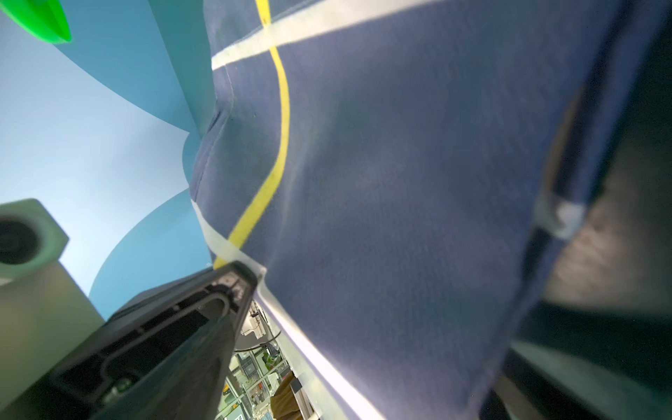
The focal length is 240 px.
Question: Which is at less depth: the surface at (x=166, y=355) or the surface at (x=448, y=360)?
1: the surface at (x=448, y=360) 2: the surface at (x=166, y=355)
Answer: 1

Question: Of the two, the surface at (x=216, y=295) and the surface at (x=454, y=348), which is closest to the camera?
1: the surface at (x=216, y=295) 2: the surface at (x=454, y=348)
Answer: 2

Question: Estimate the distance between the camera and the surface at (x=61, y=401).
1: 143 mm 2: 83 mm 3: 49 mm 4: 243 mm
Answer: 2

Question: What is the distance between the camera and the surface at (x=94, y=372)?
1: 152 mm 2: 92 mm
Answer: 2

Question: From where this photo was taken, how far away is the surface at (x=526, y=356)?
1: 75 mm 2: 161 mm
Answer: 1

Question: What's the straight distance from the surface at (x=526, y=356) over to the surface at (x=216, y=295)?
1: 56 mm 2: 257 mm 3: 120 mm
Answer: 3

